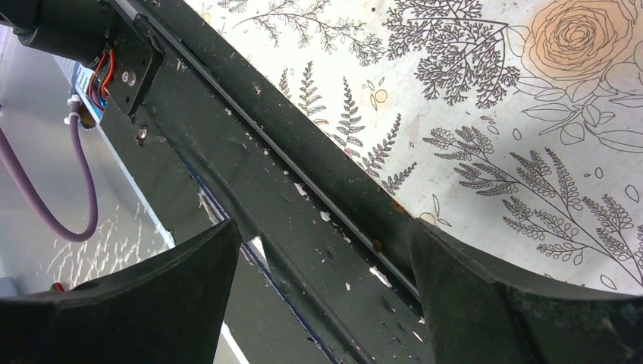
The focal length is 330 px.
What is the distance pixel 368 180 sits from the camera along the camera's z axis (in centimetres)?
19.1

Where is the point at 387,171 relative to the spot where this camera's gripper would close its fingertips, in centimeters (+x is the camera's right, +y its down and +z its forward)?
(3.6, -2.6, 3.2)

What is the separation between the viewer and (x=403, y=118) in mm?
178

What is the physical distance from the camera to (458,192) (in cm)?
16.2

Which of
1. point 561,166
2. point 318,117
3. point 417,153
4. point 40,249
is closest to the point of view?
point 561,166

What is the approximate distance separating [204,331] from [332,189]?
0.12 metres

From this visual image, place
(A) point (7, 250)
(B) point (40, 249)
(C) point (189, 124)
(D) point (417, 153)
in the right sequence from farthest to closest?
(A) point (7, 250) → (B) point (40, 249) → (C) point (189, 124) → (D) point (417, 153)

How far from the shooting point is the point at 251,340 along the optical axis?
0.23m

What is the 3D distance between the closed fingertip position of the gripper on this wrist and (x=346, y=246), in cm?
4.9

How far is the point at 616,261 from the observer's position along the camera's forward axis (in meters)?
0.13

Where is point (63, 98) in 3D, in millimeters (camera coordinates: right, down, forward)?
(-326, -108, 404)

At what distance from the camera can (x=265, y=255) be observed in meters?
0.22

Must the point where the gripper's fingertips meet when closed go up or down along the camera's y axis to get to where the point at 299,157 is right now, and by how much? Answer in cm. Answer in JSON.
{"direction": "up", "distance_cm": 3.7}

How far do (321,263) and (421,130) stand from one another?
0.320 feet

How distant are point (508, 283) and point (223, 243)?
97 mm

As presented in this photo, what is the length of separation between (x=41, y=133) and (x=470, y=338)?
56.0 cm

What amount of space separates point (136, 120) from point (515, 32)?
0.31 m

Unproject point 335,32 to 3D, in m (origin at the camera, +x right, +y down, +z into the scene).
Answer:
(0.007, -0.095, 0.201)

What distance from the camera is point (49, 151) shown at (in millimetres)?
420

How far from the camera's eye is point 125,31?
314 mm

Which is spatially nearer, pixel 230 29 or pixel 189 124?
pixel 230 29

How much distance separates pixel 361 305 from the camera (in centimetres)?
18.7

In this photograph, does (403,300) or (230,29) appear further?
(230,29)

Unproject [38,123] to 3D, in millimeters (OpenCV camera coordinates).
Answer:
(-391, -86, 443)

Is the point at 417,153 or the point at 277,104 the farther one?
the point at 277,104

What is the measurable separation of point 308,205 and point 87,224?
0.963 ft

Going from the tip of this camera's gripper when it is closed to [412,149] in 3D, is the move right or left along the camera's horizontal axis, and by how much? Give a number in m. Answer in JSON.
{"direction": "right", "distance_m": 0.048}
